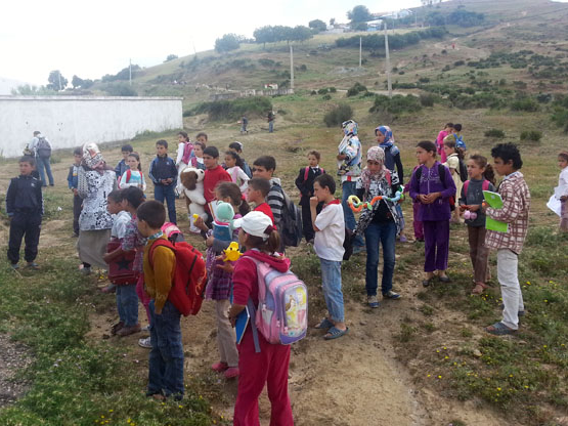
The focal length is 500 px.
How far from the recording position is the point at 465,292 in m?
6.57

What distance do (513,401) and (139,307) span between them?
4407 mm

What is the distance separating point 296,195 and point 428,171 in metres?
6.79

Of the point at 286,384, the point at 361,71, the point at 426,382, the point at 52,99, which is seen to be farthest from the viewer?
the point at 361,71

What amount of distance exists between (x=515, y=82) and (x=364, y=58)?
45.9 metres

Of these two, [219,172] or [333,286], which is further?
[219,172]

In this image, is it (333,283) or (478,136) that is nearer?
(333,283)

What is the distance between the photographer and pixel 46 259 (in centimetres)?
804

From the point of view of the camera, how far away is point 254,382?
3.43 m

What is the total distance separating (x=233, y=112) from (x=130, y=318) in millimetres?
30365

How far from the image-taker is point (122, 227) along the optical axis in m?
5.11

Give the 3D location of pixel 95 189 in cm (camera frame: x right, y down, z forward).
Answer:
(-244, -30, 636)

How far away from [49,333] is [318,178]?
10.5ft

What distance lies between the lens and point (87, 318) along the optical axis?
584 centimetres

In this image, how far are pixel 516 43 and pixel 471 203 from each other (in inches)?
3238

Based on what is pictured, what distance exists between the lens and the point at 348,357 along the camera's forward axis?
17.2 feet

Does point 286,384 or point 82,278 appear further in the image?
point 82,278

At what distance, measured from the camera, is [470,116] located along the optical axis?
24.7 m

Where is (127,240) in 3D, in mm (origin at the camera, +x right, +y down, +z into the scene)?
(-1497, 259, 4702)

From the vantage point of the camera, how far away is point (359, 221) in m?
5.98

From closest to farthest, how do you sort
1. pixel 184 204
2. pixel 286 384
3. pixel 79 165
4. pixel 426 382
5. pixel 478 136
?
pixel 286 384 < pixel 426 382 < pixel 79 165 < pixel 184 204 < pixel 478 136

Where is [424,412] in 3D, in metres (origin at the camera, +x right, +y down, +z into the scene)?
(1.21, 1.72, 4.35)

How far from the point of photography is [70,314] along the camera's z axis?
5.62 meters
